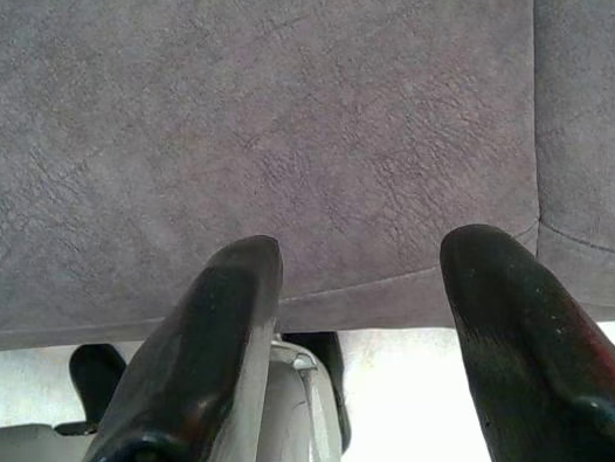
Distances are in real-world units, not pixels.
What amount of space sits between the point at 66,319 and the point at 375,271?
0.563 feet

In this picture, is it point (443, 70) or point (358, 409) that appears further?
point (358, 409)

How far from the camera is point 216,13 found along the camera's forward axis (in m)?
0.196

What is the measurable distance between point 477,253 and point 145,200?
0.170 meters

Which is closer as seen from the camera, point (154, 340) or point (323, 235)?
point (154, 340)

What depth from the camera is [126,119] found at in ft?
0.675

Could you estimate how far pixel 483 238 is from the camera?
0.089 meters

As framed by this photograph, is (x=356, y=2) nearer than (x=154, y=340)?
No

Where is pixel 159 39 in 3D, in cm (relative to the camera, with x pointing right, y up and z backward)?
(-6.3, 8.2, -19.8)

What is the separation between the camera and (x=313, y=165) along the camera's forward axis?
21.2 cm

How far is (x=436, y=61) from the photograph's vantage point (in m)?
0.203

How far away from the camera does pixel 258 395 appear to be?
0.075 meters

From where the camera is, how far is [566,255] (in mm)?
242

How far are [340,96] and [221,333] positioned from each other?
0.523 ft

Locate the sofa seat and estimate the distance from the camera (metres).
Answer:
(304, 108), 0.204 metres

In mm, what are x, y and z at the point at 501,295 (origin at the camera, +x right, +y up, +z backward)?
(30, -10, -72)

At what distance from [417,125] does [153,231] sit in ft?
0.435

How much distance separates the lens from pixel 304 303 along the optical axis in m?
0.256
